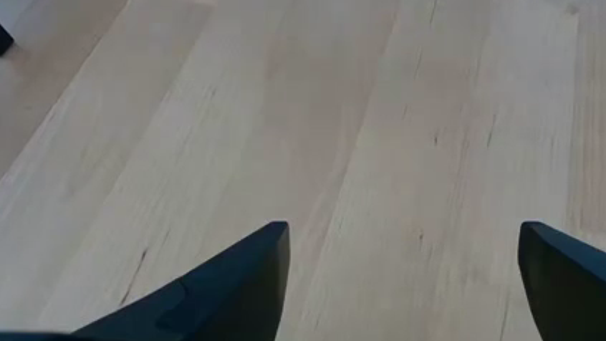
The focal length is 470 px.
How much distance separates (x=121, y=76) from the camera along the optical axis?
0.231 meters

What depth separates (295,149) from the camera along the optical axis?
0.673 ft

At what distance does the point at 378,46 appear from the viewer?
228 millimetres

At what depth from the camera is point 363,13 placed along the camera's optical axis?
239 mm

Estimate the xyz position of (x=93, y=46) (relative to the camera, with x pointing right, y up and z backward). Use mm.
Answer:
(-102, 61, -241)

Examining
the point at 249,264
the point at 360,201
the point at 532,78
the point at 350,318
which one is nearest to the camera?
the point at 249,264

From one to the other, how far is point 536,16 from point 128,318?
0.243 m

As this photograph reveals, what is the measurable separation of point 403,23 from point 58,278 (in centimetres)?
19.1

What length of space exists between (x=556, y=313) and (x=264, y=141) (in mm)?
146

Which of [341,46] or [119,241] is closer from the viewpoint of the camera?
[119,241]

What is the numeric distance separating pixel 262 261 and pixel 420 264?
0.358 ft

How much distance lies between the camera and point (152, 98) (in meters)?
0.224

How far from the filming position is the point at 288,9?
244 millimetres

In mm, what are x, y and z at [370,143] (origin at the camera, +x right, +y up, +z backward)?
(30, 12, -203)

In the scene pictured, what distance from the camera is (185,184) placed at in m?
0.202

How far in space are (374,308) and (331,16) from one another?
0.148 meters

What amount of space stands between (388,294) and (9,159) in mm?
171

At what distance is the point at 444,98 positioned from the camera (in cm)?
21.1

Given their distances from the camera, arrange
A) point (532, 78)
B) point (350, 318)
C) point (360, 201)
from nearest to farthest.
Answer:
point (350, 318) → point (360, 201) → point (532, 78)

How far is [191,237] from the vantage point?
0.191m

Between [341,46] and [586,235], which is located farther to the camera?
[341,46]

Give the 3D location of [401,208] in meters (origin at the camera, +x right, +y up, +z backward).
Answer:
(0.041, -0.016, -0.188)
